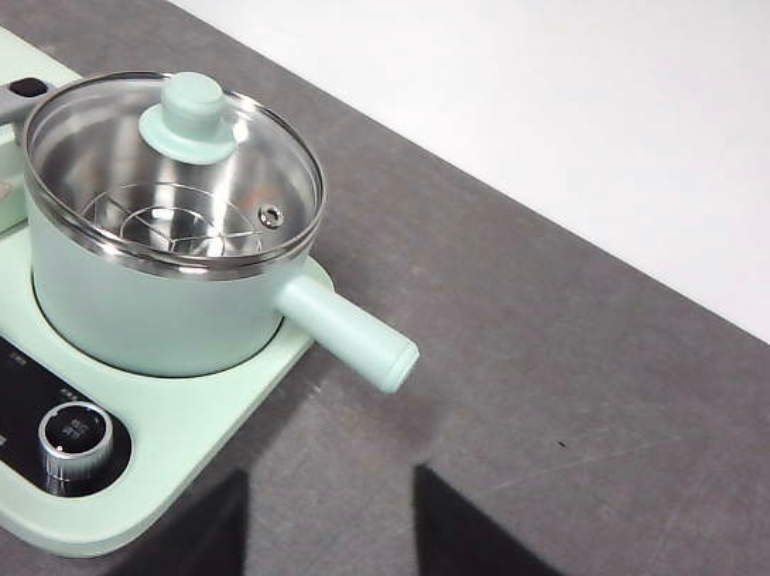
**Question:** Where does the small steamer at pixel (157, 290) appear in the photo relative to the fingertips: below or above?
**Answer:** Above.

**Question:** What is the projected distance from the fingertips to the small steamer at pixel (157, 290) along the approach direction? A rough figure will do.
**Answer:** Approx. 19 cm.

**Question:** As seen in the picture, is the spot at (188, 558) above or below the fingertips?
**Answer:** Below.

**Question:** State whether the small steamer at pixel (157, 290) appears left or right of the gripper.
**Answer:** Left.

